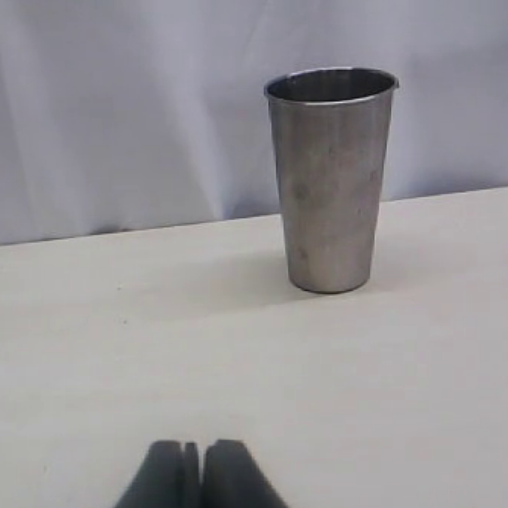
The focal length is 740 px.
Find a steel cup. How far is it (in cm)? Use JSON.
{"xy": [331, 181], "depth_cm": 49.6}
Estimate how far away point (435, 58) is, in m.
0.63
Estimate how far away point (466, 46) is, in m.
0.63
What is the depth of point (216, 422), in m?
0.43
